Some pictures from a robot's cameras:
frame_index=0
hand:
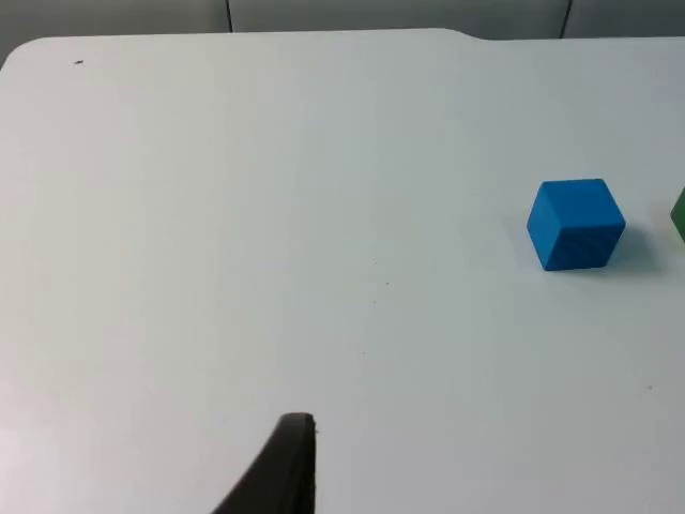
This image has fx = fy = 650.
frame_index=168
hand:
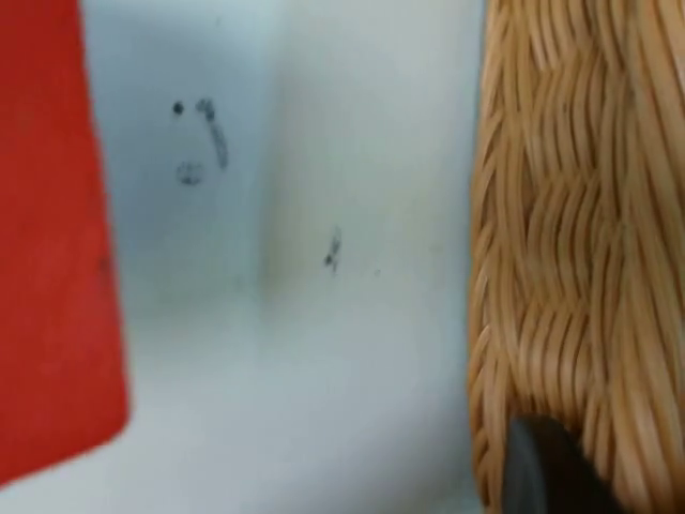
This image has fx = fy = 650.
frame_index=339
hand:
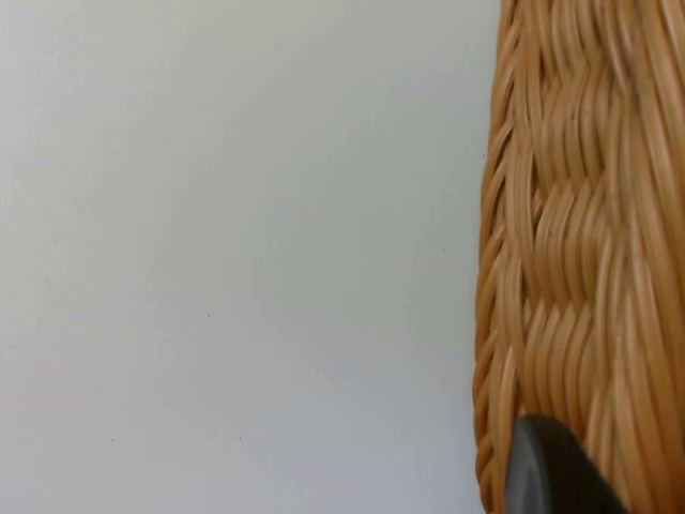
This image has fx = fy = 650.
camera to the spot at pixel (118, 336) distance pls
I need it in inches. Along the camera's viewing axis, the spot at pixel (118, 336) is 10.0 inches out.
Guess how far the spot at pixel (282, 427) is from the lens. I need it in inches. The z-distance from the camera to the spot at pixel (282, 427) is 10.8 inches.
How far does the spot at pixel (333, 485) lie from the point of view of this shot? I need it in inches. From the viewpoint of this photo, the spot at pixel (333, 485) is 11.1 inches away.
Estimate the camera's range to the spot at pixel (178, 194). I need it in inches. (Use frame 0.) The spot at pixel (178, 194) sits 22.8 inches from the camera.
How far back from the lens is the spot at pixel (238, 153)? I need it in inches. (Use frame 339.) From the lens, the spot at pixel (238, 153) is about 10.8 inches away.
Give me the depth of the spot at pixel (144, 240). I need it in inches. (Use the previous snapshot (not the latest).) From where the picture was taken, the spot at pixel (144, 240) is about 4.5 inches away.
